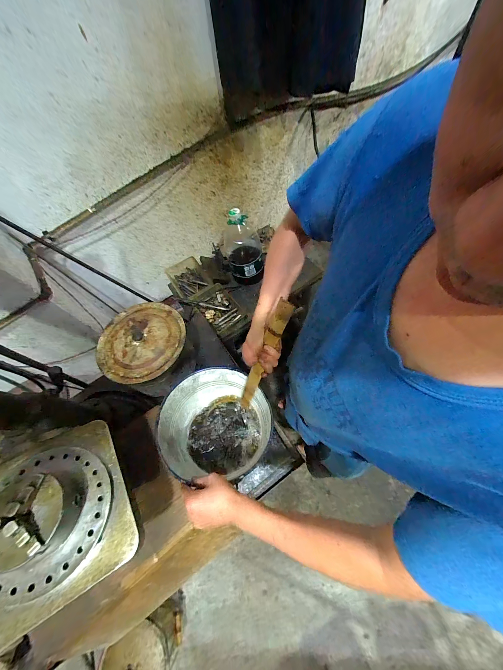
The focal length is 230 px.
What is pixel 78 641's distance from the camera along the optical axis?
52.8 cm

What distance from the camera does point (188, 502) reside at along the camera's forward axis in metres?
0.370

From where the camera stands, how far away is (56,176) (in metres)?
0.812

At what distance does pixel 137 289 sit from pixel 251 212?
0.838 m

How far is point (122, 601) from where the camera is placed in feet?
1.750

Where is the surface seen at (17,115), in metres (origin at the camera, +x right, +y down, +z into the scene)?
(-0.680, -0.638, 0.679)

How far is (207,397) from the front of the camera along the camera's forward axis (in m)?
0.642

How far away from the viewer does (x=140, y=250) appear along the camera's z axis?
1222mm

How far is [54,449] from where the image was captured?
460mm

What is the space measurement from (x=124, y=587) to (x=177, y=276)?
116.9 centimetres

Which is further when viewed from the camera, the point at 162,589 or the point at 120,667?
the point at 120,667

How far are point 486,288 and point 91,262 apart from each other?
134.2cm

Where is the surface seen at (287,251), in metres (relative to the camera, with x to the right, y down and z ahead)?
(0.069, -0.159, 0.444)

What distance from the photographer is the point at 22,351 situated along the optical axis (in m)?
0.958

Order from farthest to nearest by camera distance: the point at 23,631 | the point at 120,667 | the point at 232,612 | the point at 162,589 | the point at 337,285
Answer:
the point at 232,612 → the point at 120,667 → the point at 162,589 → the point at 23,631 → the point at 337,285

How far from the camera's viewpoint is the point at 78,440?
47.6 cm

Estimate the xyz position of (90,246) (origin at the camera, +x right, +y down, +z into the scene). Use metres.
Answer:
(-0.721, -0.395, 1.048)

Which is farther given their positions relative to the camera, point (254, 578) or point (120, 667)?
point (254, 578)

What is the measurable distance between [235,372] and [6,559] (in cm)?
45.5

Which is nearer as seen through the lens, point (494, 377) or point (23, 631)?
point (494, 377)

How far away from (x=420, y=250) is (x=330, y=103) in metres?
1.629

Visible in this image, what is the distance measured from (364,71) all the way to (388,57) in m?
0.172

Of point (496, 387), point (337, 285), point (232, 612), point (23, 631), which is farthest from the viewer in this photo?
point (232, 612)
